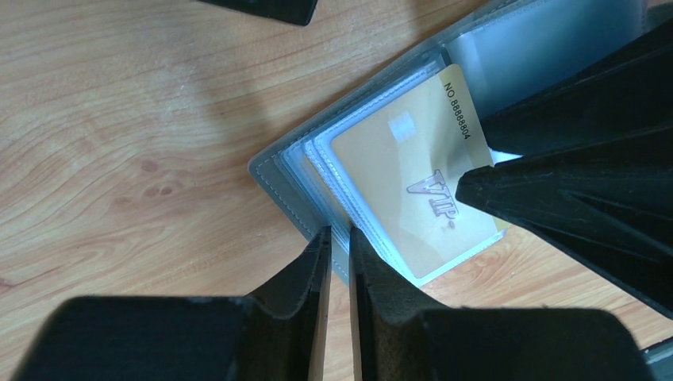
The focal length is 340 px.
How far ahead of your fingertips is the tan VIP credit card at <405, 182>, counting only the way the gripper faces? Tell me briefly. Looks like 11 mm.
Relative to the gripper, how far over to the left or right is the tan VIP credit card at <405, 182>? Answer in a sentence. It's 27 mm right.
